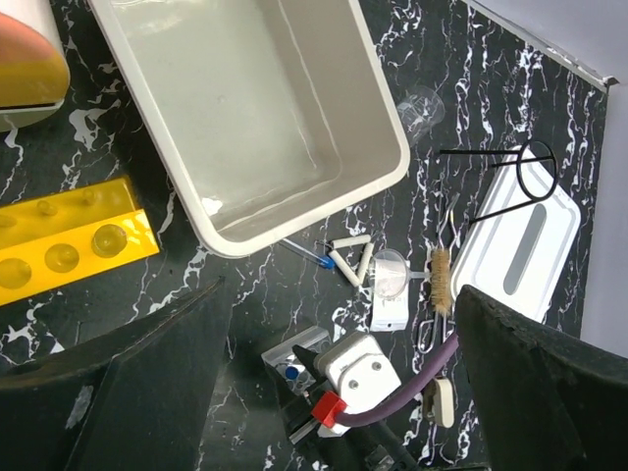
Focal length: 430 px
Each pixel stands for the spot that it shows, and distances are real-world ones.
The Euclidean distance from point (x=79, y=315) to point (x=354, y=286) measures 30.1 cm.
Measured from the camera, point (x=559, y=62) is 73.6 cm away.
The real-world distance between point (x=231, y=277) and point (x=298, y=389) is approximately 15.9 cm.
